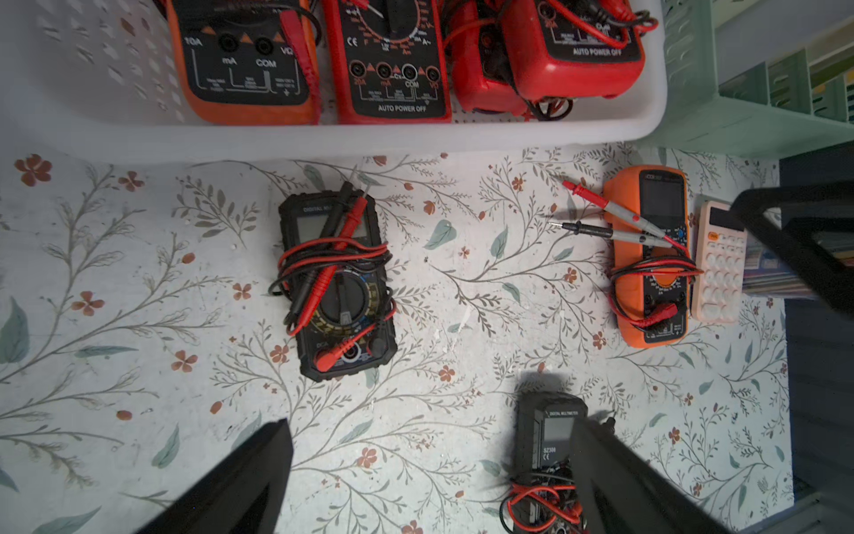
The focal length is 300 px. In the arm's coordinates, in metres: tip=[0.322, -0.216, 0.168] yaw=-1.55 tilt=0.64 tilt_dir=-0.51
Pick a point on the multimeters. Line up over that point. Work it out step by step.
Multimeters: at (391, 70)
Going straight down, the gripper lands at: (367, 359)
Offset right in the picture ≈ 0.015 m
Offset up in the picture ≈ 0.191 m
Picture right, in the arm's axes = (cos(yaw), sin(yaw)) = (cos(-1.55), sin(-1.55)) = (0.021, -1.000)
Picture up, in the arm's axes = (-sin(yaw), cos(yaw)) = (1.000, 0.021)
Move = offset right · picture right + offset up · picture up = 0.015 · (0.021, -1.000) + 0.191 · (1.000, 0.021) = (0.191, -0.011) m
New position = tip + move = (0.322, -0.216) + (0.191, -0.011) = (0.513, -0.227) m
Length of the move = √(0.191² + (-0.011)²) = 0.191 m
Lined up already (within 0.02 m)? 0.191 ≥ 0.02, so no
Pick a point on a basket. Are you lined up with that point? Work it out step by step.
Basket: at (324, 139)
Going straight down, the gripper lands at: (367, 359)
Offset right in the picture ≈ -0.031 m
Offset up in the picture ≈ 0.107 m
Picture right, in the arm's axes = (cos(yaw), sin(yaw)) = (cos(-1.55), sin(-1.55)) = (0.021, -1.000)
Picture up, in the arm's axes = (-sin(yaw), cos(yaw)) = (1.000, 0.021)
Move = offset right · picture right + offset up · picture up = -0.031 · (0.021, -1.000) + 0.107 · (1.000, 0.021) = (0.106, 0.033) m
New position = tip + move = (0.322, -0.216) + (0.106, 0.033) = (0.428, -0.183) m
Length of the move = √(0.106² + 0.033²) = 0.111 m
Lined up (within 0.02 m)? 0.111 ≥ 0.02, so no
